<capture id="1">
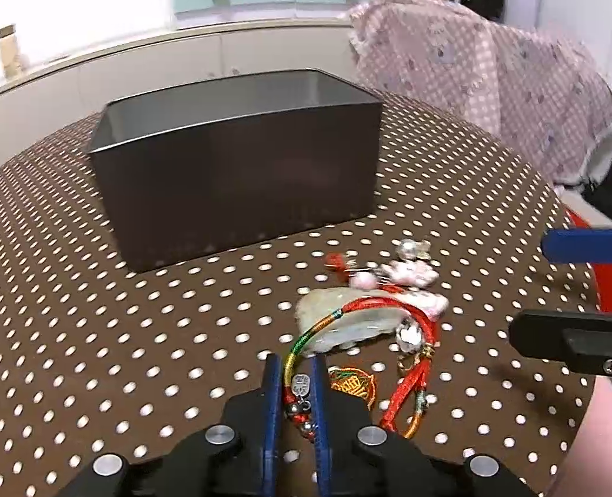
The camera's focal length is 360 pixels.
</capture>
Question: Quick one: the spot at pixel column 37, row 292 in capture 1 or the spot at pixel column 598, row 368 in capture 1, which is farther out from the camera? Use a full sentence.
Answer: Of the two, the spot at pixel column 598, row 368 in capture 1 and the spot at pixel column 37, row 292 in capture 1, the farther is the spot at pixel column 37, row 292 in capture 1.

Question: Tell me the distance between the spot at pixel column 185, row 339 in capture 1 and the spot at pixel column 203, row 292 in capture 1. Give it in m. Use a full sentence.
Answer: Measured in 3D, the distance from the spot at pixel column 185, row 339 in capture 1 to the spot at pixel column 203, row 292 in capture 1 is 0.027 m.

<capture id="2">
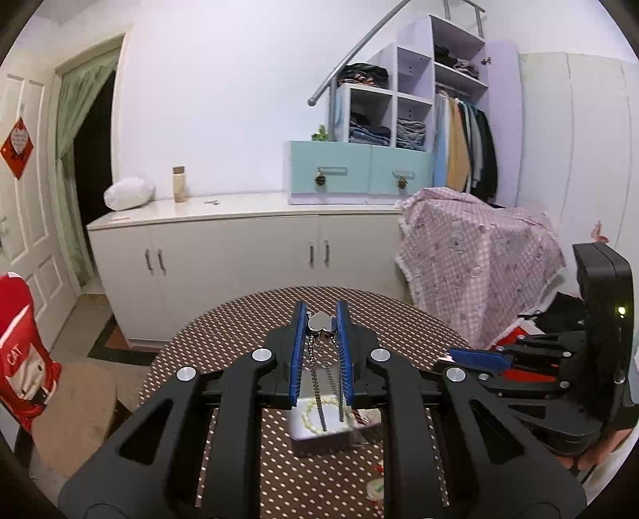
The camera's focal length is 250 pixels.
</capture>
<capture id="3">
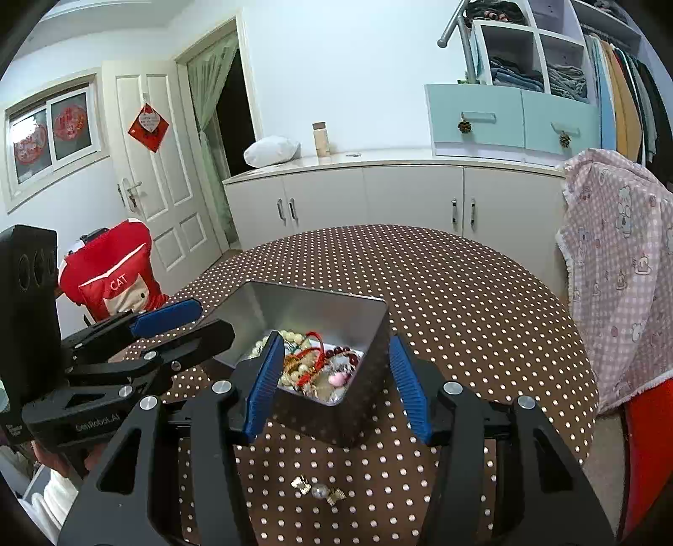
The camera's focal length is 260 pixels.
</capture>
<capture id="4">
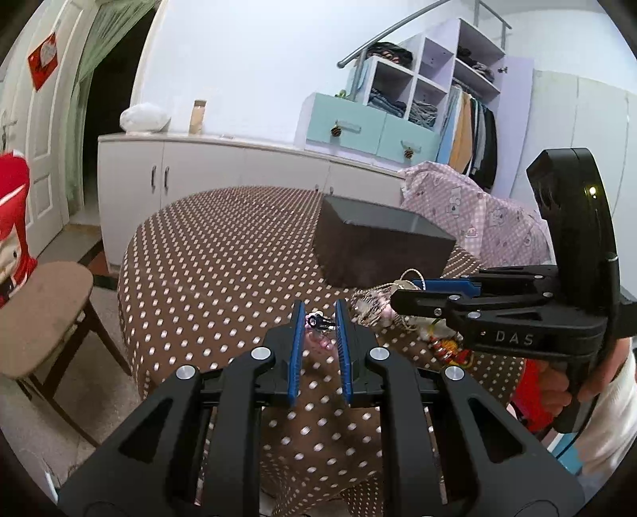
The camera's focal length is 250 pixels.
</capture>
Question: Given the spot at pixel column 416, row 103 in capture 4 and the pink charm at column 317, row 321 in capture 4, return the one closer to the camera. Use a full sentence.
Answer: Between the spot at pixel column 416, row 103 in capture 4 and the pink charm at column 317, row 321 in capture 4, the one more in the foreground is the pink charm at column 317, row 321 in capture 4.

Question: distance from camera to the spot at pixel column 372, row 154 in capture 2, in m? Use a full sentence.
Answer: The spot at pixel column 372, row 154 in capture 2 is at a depth of 1.085 m.

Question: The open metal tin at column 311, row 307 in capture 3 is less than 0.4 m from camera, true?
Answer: yep

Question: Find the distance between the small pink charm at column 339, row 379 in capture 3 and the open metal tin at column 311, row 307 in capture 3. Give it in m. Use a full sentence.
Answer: In the real scene, the small pink charm at column 339, row 379 in capture 3 and the open metal tin at column 311, row 307 in capture 3 are separated by 0.066 m, point to point.

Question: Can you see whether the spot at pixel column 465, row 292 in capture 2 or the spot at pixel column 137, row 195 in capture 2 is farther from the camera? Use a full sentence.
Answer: Of the spot at pixel column 465, row 292 in capture 2 and the spot at pixel column 137, row 195 in capture 2, the more distant from the viewpoint is the spot at pixel column 137, row 195 in capture 2.

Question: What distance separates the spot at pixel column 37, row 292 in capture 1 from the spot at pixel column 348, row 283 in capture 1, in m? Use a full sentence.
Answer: The distance of the spot at pixel column 37, row 292 in capture 1 from the spot at pixel column 348, row 283 in capture 1 is about 0.163 m.

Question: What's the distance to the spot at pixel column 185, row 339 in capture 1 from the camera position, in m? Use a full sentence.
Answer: From the lens, the spot at pixel column 185, row 339 in capture 1 is about 0.137 m away.

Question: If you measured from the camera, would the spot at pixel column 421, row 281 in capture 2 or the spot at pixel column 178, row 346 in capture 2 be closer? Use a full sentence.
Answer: Comparing the spot at pixel column 421, row 281 in capture 2 and the spot at pixel column 178, row 346 in capture 2, the smaller distance from the camera belongs to the spot at pixel column 178, row 346 in capture 2.

